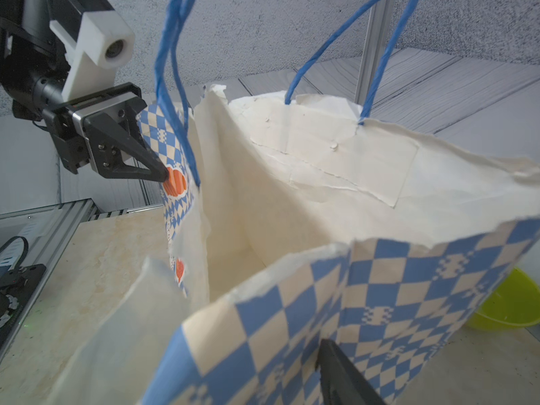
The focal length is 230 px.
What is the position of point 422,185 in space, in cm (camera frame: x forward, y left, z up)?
(14.9, -9.2, 0.9)

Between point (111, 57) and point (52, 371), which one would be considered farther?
point (52, 371)

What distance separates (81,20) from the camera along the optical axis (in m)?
0.16

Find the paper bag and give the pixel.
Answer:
(316, 168)

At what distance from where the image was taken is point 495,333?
0.955 ft

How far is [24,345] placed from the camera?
0.947 ft

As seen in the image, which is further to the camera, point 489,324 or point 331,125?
point 489,324

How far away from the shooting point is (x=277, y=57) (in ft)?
1.59

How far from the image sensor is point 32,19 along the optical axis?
0.591 ft

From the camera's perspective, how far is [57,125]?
186 mm

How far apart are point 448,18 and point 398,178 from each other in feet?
1.28

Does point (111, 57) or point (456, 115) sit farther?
point (456, 115)

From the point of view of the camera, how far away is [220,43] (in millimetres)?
447

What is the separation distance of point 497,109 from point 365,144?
0.31 meters

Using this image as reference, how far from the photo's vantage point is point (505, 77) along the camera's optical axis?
1.122ft

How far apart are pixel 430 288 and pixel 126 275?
1.425 ft

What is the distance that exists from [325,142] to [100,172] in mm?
209

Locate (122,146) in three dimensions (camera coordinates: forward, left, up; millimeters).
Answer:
(197, 134, 46)
